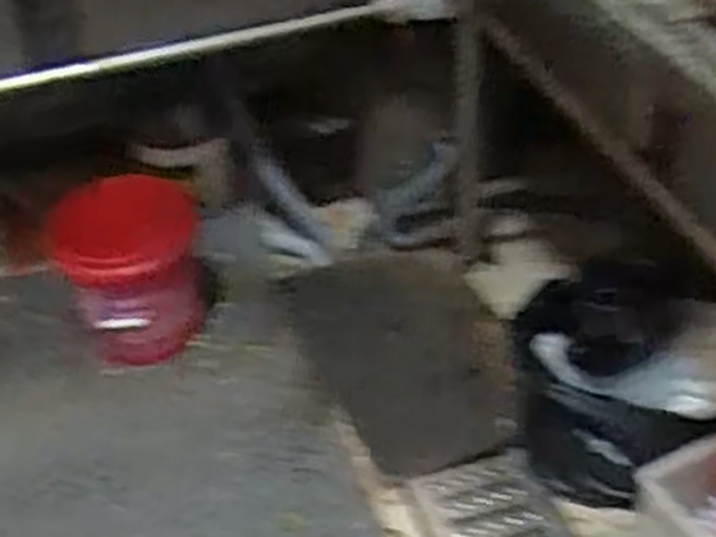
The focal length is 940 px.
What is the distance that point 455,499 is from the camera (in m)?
1.47

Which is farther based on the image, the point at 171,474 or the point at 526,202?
the point at 526,202

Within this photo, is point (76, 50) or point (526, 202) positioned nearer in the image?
point (76, 50)

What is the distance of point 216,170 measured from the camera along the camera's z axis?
1.95 meters

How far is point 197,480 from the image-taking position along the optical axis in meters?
1.49

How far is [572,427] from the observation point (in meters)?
1.44

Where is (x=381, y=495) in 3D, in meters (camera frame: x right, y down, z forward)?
(0.037, 0.358, 1.482)

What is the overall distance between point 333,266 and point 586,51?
0.96 metres

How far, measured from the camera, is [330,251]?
6.461 ft

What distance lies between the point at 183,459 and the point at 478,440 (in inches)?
19.23

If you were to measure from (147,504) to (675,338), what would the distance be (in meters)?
0.83

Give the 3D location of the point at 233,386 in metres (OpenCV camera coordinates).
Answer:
(-0.222, 0.210, 1.657)

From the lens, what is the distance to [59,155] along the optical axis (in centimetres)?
189.4

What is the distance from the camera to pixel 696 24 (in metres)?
0.97

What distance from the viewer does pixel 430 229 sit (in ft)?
6.54

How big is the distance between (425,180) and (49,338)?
0.81 meters

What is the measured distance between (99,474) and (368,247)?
748mm

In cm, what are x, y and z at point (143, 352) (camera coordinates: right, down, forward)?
(-39.0, 15.2, 168.5)

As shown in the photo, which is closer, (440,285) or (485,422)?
(485,422)

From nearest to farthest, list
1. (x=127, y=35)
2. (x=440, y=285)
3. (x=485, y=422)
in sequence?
(x=127, y=35)
(x=485, y=422)
(x=440, y=285)

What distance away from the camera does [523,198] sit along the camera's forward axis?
1.89m

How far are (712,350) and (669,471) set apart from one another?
17.4cm

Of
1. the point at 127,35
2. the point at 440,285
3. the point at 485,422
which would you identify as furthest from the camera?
the point at 440,285
